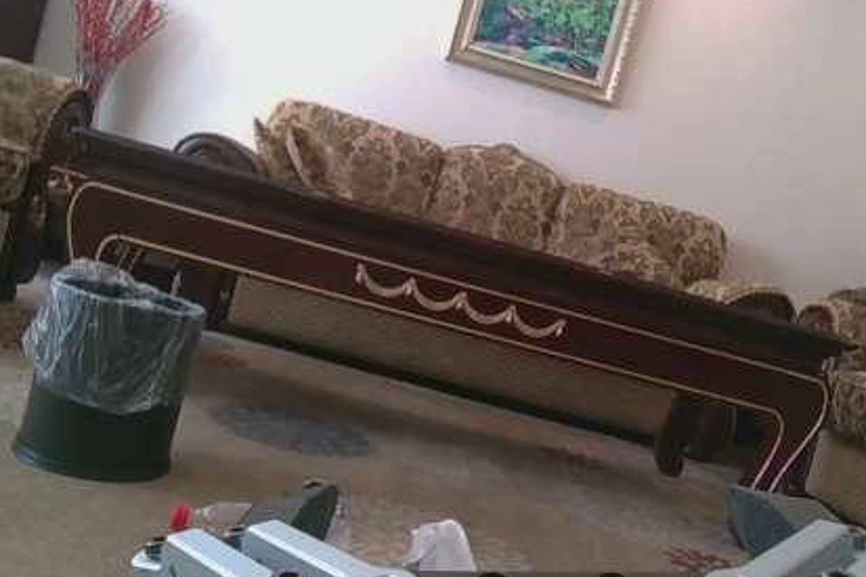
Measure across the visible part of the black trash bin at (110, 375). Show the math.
Real size ≈ 22.5 cm
Edges: (26, 355), (185, 394)
Size in the image = sqrt((185 - 26)^2 + (394 - 355)^2) = 164 px
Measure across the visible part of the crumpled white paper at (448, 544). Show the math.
Real size ≈ 8.8 cm
Edges: (409, 544), (470, 544)
Size in the image = 470 - 409 = 61 px
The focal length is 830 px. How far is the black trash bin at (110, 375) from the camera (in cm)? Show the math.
Distance from the camera = focal length * real size / size in the image = 830 * 22.5 / 164 = 113.9 cm
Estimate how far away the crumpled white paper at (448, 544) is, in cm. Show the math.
Distance from the camera = focal length * real size / size in the image = 830 * 8.8 / 61 = 119.7 cm
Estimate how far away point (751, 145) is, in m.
3.811
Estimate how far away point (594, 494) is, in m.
1.923
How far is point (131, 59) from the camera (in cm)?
365.2
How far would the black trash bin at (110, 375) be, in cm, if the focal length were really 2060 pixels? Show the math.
Distance from the camera = focal length * real size / size in the image = 2060 * 22.5 / 164 = 282.6 cm
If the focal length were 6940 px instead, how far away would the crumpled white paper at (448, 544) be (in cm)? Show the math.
Distance from the camera = focal length * real size / size in the image = 6940 * 8.8 / 61 = 1001.2 cm
